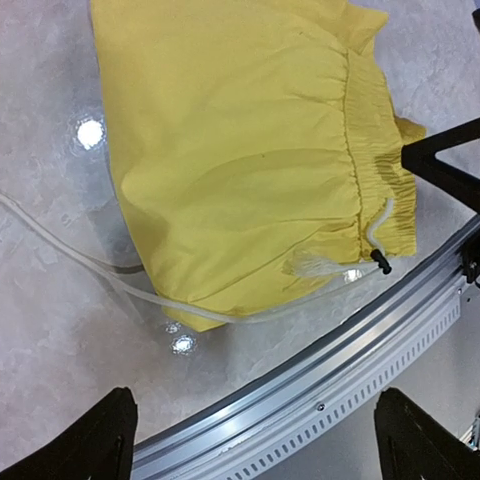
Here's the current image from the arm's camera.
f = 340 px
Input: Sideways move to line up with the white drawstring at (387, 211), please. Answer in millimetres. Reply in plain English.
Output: Something like 104 mm right.
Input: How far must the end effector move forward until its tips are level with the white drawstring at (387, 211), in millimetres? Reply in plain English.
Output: Still 177 mm.
